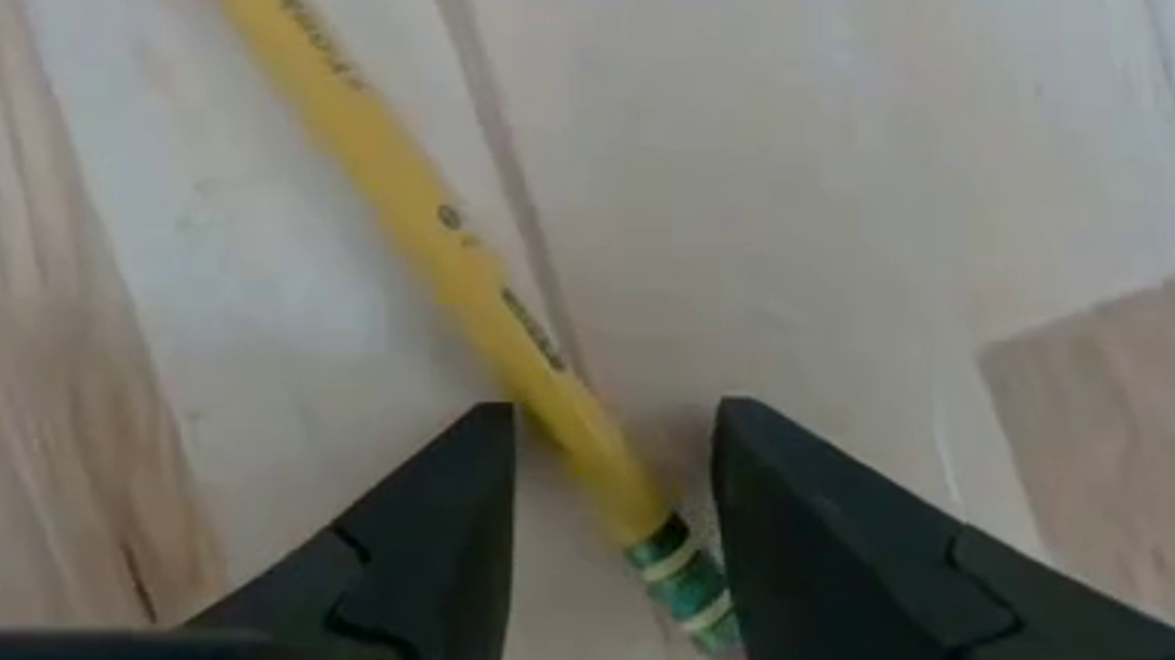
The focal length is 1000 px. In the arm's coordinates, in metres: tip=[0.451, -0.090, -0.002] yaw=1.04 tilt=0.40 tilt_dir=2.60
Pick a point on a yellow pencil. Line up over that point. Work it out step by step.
Yellow pencil: pixel (357, 130)
Spot straight below the gripper: (623, 451)
Error right in the image ≈ -0.027 m
Error up in the image ≈ 0.034 m
Image right, in the arm's axes = (cos(yaw), sin(yaw)) = (cos(1.04), sin(1.04)) = (0.506, 0.862)
Image up, in the arm's axes = (-sin(yaw), cos(yaw)) = (-0.862, 0.506)
Move = error right · image right + error up · image up = -0.027 · (0.506, 0.862) + 0.034 · (-0.862, 0.506) = (-0.043, -0.006) m
Goal = tip + move = (0.451, -0.090) + (-0.043, -0.006) = (0.408, -0.096) m
Length of the move = √((-0.043)² + (-0.006)²) = 0.043 m
Lined up before the move (within 0.02 m)? 0.043 ≥ 0.02, so no
